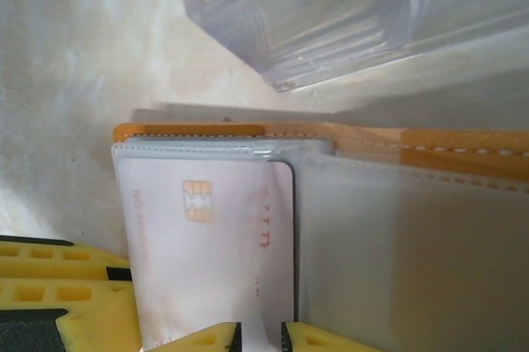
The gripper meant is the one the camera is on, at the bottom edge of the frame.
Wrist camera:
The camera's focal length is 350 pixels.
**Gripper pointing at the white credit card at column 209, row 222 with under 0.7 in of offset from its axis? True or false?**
false

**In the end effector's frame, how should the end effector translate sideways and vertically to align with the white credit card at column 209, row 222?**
0.5 in to the left, 1.1 in up

